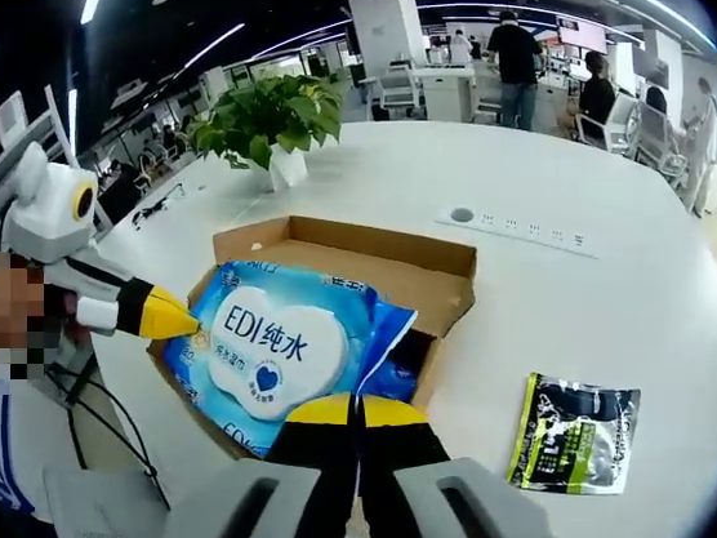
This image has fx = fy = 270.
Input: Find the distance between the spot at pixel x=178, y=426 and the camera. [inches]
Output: Roughly 10.1 in.
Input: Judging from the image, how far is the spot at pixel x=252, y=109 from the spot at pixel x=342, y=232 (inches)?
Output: They're about 13.7 in apart.
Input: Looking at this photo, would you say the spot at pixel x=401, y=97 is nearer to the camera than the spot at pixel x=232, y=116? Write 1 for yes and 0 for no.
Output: 0
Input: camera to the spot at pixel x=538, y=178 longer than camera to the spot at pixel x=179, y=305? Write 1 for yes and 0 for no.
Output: 1
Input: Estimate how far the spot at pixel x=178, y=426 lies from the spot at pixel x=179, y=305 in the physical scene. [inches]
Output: About 8.5 in apart.
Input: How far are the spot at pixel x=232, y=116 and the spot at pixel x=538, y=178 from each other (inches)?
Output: Estimated: 26.1 in.
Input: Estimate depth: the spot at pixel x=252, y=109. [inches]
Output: The camera is 18.2 in from the spot at pixel x=252, y=109.
